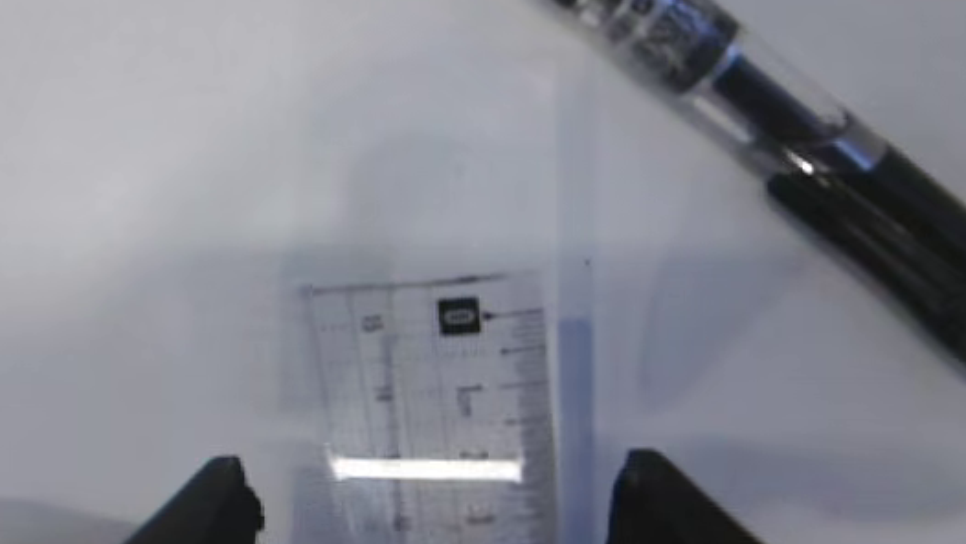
(1) Work out how the tool tip must move in its own frame to touch the pen at (827,168). (Unit: centimetres)
Solution: right by 5.1 / up by 4.0 / forward by 1.0
